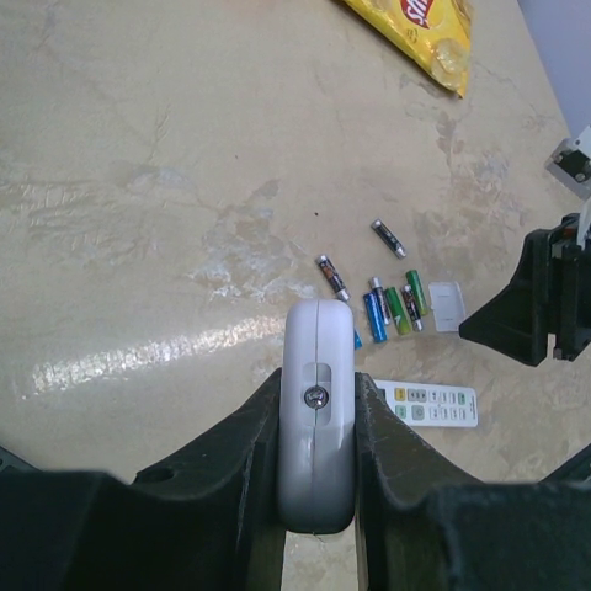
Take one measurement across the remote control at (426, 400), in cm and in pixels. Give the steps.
Physical span ≈ 3.4 cm
Edge pixels: (424, 425), (428, 384)
Apparent span = √((428 − 424)² + (425 − 384)²) = 41 px
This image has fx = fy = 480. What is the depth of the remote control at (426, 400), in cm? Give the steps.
Distance = focal length × physical span / apparent span = 480 × 3.4 / 41 = 39.8 cm
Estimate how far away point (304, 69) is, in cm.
45.4
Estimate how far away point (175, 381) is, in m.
0.315
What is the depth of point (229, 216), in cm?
36.9
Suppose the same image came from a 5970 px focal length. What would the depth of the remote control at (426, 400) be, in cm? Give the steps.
Distance = focal length × physical span / apparent span = 5970 × 3.4 / 41 = 495.1 cm
